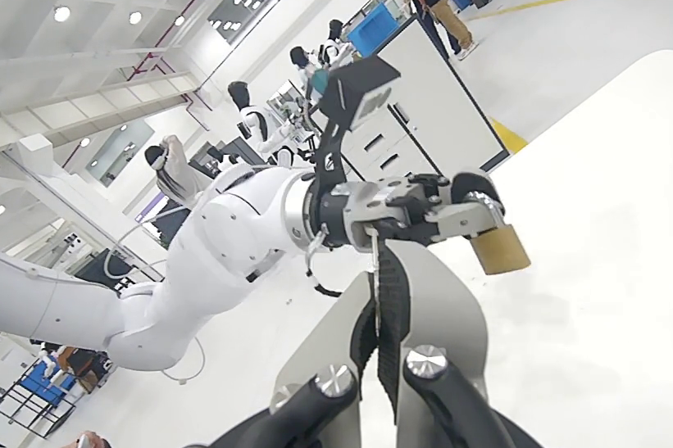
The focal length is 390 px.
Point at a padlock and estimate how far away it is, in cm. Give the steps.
Location: (500, 251)
Edge pixels: (491, 230), (509, 272)
Span in pixels = √((509 − 491)² + (272 − 230)²) = 46 px
True span ≈ 3.5 cm
Depth = focal length × true span ÷ span in pixels = 390 × 3.5 ÷ 46 = 29.7 cm
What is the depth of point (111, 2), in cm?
447.0
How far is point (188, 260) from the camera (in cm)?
42.3
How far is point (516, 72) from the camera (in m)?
3.32
